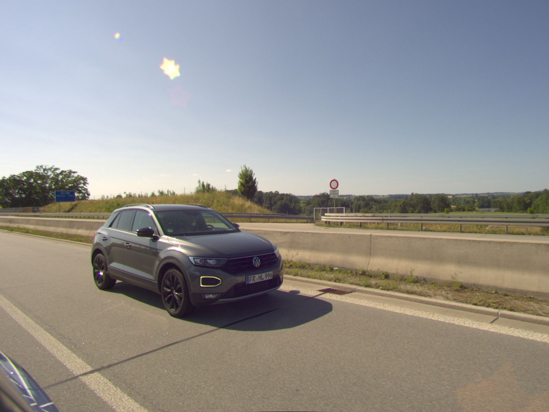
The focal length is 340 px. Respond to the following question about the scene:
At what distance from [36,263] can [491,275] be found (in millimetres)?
11630

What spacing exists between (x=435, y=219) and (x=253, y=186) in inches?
1185

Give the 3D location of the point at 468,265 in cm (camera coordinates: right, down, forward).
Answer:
(339, 101, 583)

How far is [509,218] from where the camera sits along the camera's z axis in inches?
609

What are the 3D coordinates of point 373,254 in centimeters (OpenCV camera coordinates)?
(207, 97, 705)

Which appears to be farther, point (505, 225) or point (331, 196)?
point (331, 196)

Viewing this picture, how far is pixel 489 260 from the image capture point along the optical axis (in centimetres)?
560

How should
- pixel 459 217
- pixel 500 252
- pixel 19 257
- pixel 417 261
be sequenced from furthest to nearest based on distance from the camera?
pixel 459 217, pixel 19 257, pixel 417 261, pixel 500 252

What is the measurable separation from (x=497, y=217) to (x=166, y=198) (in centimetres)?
4656

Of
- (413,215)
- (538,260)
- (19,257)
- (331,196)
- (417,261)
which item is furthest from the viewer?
(331,196)

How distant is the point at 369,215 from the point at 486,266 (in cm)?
1502

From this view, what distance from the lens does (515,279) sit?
5278 mm

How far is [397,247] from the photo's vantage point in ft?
22.1

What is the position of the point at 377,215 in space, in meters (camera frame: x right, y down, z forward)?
(6.17, 0.54, 20.13)

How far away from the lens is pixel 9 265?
396 inches

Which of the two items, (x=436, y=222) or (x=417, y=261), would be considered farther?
(x=436, y=222)

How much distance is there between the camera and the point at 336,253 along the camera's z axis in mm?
7728

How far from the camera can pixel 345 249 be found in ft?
24.9

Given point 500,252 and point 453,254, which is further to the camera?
point 453,254

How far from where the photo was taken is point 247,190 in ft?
148

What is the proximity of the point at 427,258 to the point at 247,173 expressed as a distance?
40284 millimetres

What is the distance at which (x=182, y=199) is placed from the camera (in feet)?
161

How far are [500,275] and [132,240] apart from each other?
6963mm
